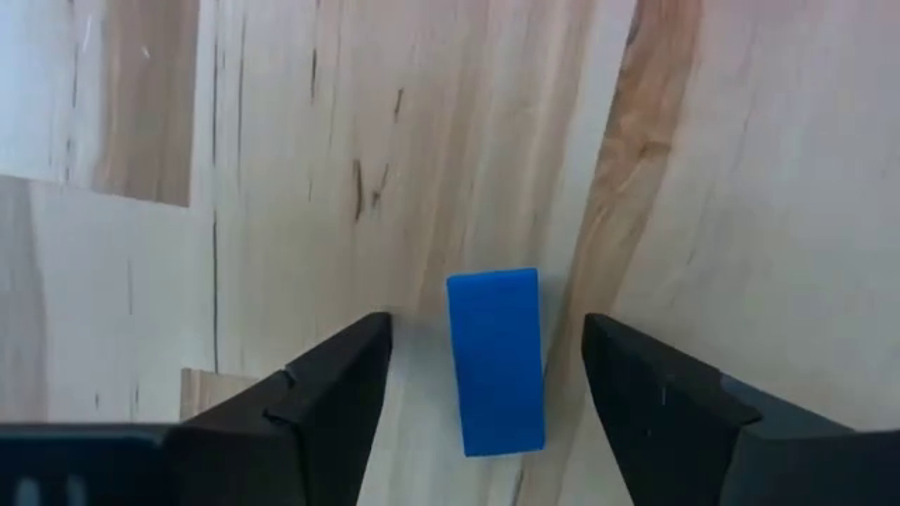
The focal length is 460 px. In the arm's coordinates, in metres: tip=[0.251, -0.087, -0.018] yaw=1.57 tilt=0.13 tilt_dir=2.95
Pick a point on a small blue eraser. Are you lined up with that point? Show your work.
Small blue eraser: pixel (495, 361)
Going straight down, the gripper lands at: (494, 335)
Gap right in the picture ≈ 0.001 m
Gap up in the picture ≈ -0.006 m
Picture right, in the arm's axes = (cos(yaw), sin(yaw)) = (cos(1.57), sin(1.57)) = (0.001, 1.000)
Picture up, in the arm's axes = (-sin(yaw), cos(yaw)) = (-1.000, 0.001)
Move = gap right · picture right + gap up · picture up = 0.001 · (0.001, 1.000) + (-0.006) · (-1.000, 0.001) = (0.006, 0.001) m
Target = tip + move = (0.251, -0.087) + (0.006, 0.001) = (0.257, -0.086) m
Length of the move = √(0.006² + 0.001²) = 0.006 m
Lined up (within 0.02 m)? 0.006 < 0.02, so yes
